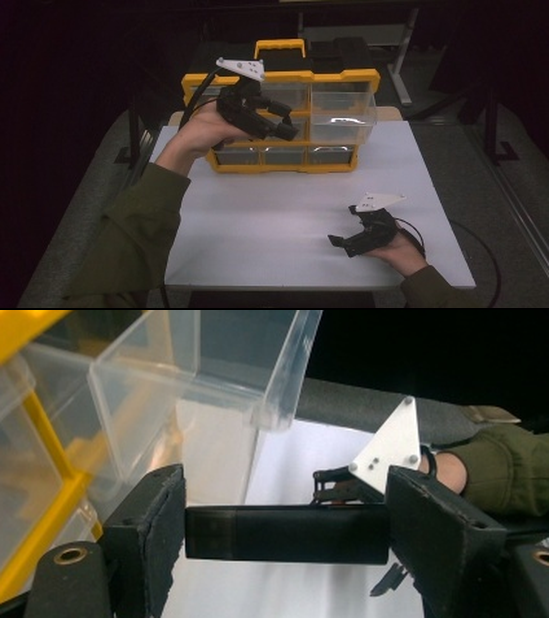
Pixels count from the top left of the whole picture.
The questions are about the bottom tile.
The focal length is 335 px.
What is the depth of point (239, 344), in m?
0.23
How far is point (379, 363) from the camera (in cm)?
143.7
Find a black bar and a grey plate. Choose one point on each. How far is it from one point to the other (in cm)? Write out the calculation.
Black bar: pixel (287, 533), depth ≈ 8.2 cm
Grey plate: pixel (390, 448), depth ≈ 28.8 cm
Difference in the image plane ≈ 11.4 cm
Depth difference = 28.8 − 8.2 = 20.6 cm
Total distance = √(difference in the image plane² + depth difference²) = √(11.4² + 20.6²) = 23.5 cm
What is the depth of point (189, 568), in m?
0.38
